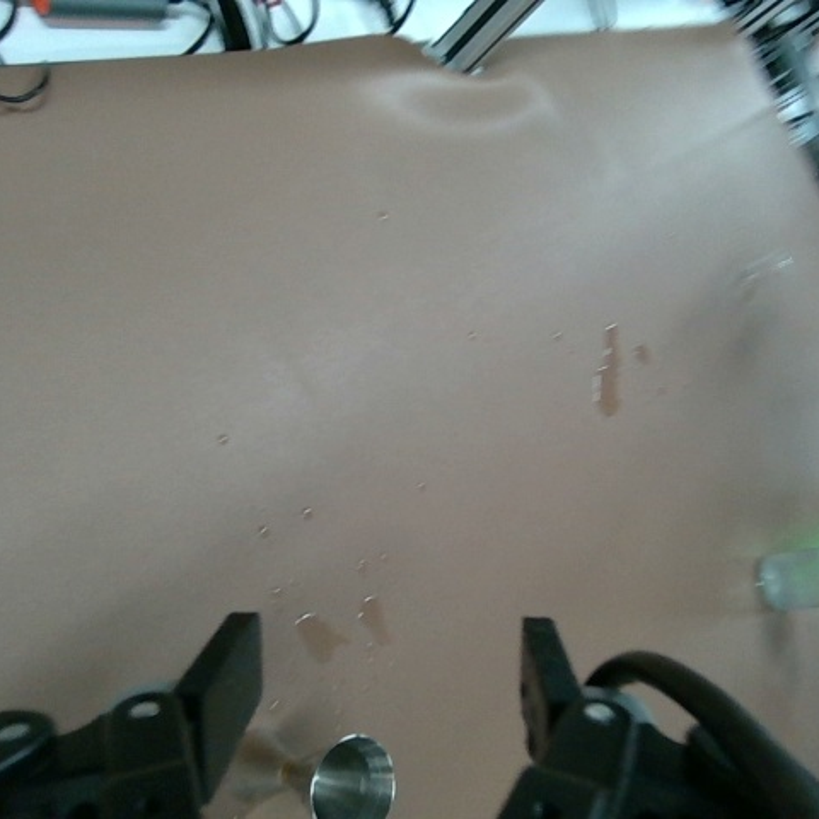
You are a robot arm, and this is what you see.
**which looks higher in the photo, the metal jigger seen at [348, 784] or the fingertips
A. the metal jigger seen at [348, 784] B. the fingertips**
B.

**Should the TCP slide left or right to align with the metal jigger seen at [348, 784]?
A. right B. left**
B.

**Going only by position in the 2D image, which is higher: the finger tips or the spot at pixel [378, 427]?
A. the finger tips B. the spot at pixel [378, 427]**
B.

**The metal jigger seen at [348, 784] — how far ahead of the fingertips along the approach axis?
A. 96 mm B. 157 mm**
B.

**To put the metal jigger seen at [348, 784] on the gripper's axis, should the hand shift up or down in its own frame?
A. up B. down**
B.

